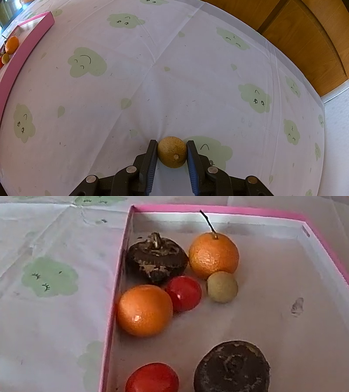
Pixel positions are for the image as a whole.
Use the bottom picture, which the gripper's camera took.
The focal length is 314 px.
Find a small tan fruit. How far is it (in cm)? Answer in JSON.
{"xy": [222, 286], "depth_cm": 22.3}
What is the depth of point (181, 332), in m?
0.215
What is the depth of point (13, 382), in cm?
18.7
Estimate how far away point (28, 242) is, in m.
0.303
